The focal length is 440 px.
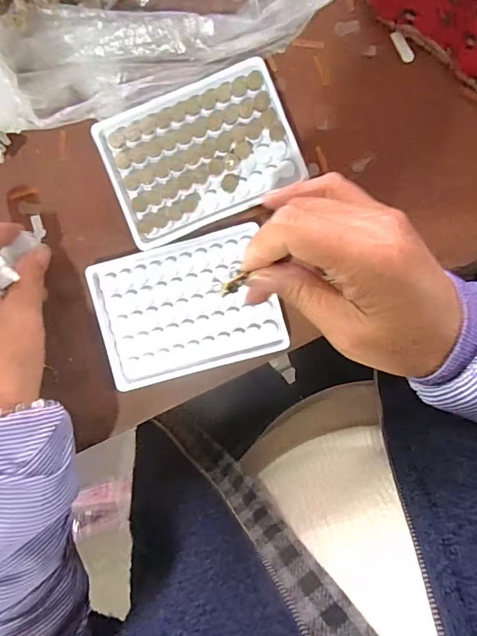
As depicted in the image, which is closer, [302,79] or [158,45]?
[158,45]

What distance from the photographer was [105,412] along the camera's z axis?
33.0 centimetres

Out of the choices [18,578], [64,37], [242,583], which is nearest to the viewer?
[242,583]

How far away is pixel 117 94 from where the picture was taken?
0.286m

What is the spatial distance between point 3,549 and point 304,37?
1.273 feet

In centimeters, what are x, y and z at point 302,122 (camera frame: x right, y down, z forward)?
(4.7, -14.3, 32.1)

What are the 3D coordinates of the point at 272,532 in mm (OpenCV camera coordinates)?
(22, 137, 279)

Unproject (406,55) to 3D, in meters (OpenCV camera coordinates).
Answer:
(0.120, -0.188, 0.313)

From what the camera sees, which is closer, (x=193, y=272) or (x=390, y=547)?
(x=390, y=547)

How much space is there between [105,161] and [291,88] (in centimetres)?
14.5

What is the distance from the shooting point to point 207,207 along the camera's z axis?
1.028 ft

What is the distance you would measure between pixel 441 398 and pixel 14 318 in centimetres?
25.2

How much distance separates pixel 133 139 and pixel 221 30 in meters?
0.092

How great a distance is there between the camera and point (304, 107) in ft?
1.052

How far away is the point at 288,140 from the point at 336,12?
10.1cm

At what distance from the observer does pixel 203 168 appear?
0.310 metres

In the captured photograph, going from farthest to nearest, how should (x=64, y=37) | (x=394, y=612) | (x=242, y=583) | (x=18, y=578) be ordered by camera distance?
(x=64, y=37), (x=18, y=578), (x=242, y=583), (x=394, y=612)

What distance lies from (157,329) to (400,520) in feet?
0.659

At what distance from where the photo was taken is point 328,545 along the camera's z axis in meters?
0.262

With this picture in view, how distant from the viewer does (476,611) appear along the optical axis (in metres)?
0.192

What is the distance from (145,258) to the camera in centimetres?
32.3

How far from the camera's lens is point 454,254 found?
12.50 inches

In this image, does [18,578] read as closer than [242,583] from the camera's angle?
No
